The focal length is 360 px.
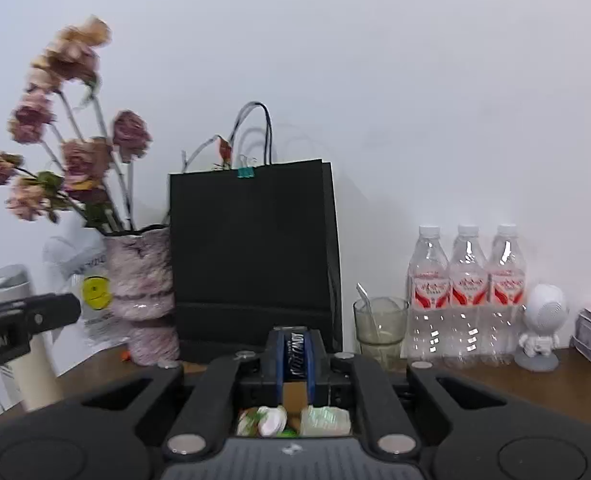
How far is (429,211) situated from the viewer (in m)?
0.536

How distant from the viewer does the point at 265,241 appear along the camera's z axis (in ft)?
1.626

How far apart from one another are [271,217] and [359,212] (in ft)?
0.508

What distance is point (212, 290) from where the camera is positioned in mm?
526

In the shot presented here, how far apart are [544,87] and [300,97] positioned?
0.416m

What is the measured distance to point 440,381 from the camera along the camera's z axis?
0.264ft

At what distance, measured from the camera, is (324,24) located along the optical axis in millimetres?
520

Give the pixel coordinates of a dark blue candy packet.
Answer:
[295, 353]

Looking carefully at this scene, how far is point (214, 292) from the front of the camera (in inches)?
20.67

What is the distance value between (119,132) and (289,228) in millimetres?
277

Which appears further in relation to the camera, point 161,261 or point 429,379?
point 161,261

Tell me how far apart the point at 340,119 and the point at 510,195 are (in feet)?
0.985

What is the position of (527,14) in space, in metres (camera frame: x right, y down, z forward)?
(0.397, -0.395, 0.427)

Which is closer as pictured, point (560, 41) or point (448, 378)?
point (448, 378)

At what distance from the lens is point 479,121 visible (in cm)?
49.1

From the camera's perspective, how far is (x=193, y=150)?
60.9 centimetres

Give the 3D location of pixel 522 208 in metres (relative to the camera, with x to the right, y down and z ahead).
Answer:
(0.367, -0.055, 0.494)

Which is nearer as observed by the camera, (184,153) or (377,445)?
(377,445)

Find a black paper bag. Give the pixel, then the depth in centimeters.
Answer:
[254,254], 50.3 centimeters
